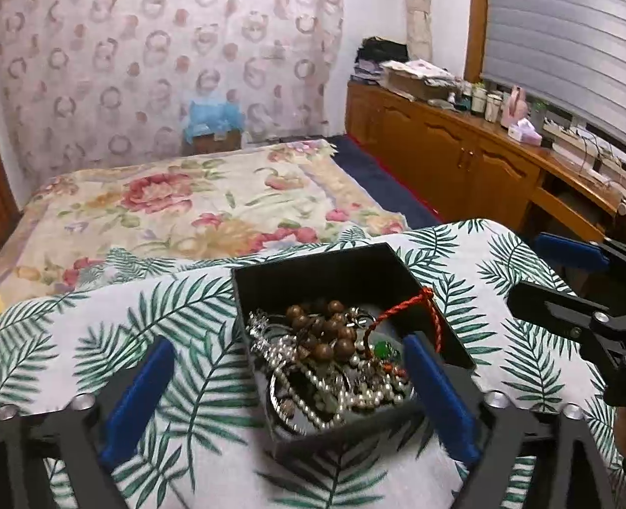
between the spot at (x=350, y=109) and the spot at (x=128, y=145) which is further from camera spot at (x=350, y=109)
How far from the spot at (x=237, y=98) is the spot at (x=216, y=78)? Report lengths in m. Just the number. 0.2
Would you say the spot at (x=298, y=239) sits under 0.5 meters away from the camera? nope
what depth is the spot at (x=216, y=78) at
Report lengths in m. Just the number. 1.6
